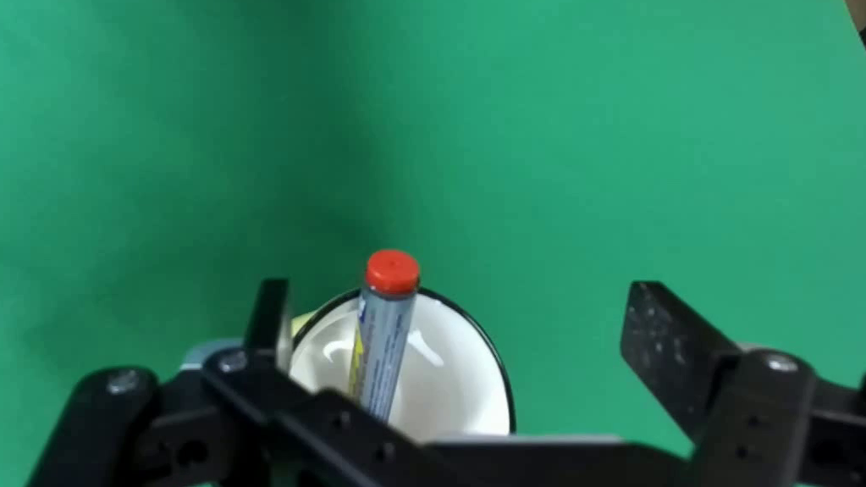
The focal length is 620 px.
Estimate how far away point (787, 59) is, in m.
0.48
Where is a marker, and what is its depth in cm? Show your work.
Pixel: (386, 337)
Edge pixels: (356, 328), (406, 339)
Apparent size = √((406 - 356)² + (339 - 328)²) = 51 px
Actual size ≈ 1.7 cm
Depth = focal length × actual size / apparent size = 620 × 1.7 / 51 = 20.7 cm
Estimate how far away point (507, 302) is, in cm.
33.4
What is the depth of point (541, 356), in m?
0.34
